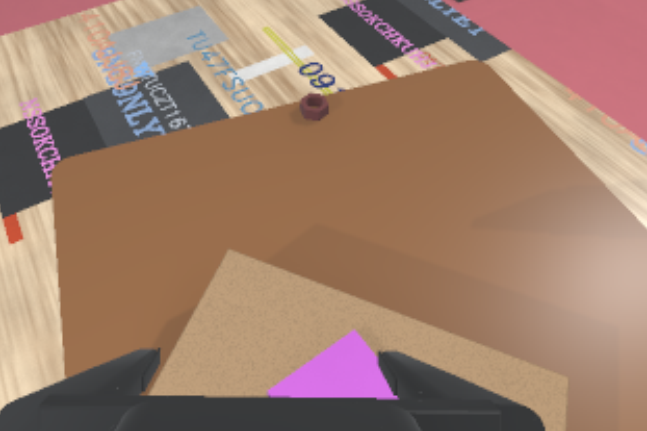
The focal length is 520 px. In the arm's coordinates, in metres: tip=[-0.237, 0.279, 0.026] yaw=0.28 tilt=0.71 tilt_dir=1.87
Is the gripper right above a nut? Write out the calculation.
Nut: pixel (315, 100)
Going straight down, the gripper lands at: (271, 428)
Gap right in the image ~ 0.031 m
Gap up in the image ~ 0.240 m
Image right, in the arm's axes = (cos(yaw), sin(yaw)) = (cos(0.28), sin(0.28)) = (0.961, 0.276)
Image up, in the arm's axes = (-sin(yaw), cos(yaw)) = (-0.276, 0.961)
Move = gap right * image right + gap up * image up = 0.031 * (0.961, 0.276) + 0.240 * (-0.276, 0.961) = (-0.036, 0.239) m
Goal = tip + move = (-0.237, 0.279) + (-0.036, 0.239) = (-0.273, 0.518) m
Length of the move = sqrt((-0.036)**2 + 0.239**2) = 0.242 m
Lined up (within 0.02 m)? 0.242 >= 0.02, so no
